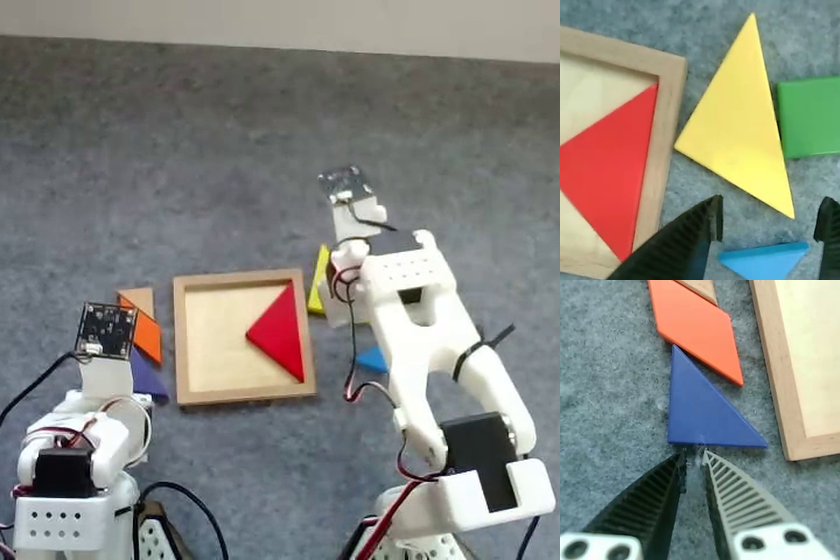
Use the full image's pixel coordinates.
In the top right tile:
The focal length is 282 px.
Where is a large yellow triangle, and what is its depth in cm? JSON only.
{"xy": [740, 139], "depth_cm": 13.0}
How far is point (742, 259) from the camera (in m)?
0.147
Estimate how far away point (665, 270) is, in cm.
8.2
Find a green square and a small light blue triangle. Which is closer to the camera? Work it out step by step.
Green square: pixel (818, 115), depth ~ 12.7 cm
Small light blue triangle: pixel (765, 264), depth ~ 14.7 cm
Depths: 12.7 < 14.7
Closer: green square
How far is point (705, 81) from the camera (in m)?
0.133
